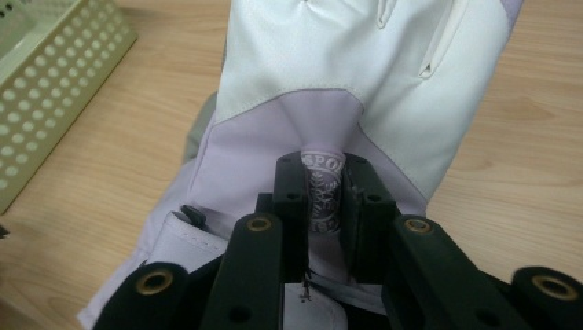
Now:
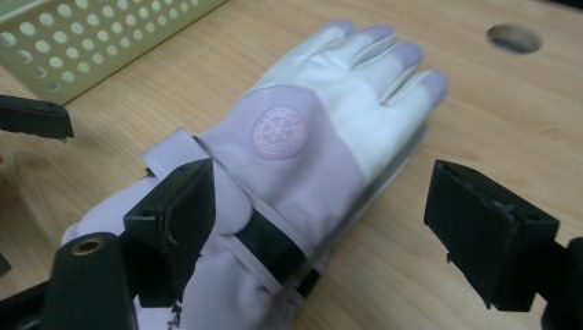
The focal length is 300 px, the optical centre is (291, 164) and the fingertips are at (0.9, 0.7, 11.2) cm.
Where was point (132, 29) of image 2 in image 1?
[52, 110]
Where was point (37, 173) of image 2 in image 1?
[6, 276]
